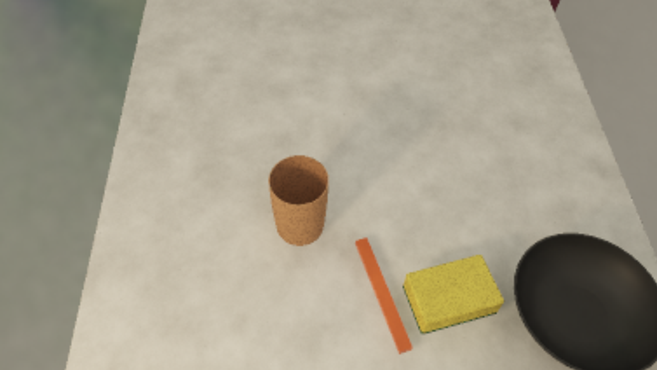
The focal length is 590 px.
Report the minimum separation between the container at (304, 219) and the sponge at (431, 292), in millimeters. 130 millimeters.
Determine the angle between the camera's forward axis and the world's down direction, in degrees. 33 deg.
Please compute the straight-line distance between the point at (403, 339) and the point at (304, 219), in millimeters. 193 millimeters.
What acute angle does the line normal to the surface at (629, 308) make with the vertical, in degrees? 36 deg.
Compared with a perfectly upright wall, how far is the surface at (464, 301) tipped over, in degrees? 89 deg.
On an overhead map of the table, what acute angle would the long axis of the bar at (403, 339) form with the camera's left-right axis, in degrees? 72 deg.
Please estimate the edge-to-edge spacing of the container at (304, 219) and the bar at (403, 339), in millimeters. 48 millimeters.
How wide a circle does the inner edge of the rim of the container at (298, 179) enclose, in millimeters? 74 millimeters.
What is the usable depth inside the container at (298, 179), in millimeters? 110 millimeters.
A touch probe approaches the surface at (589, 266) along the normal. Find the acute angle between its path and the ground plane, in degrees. 52 deg.
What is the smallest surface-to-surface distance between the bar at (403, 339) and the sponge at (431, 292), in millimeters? 19 millimeters.
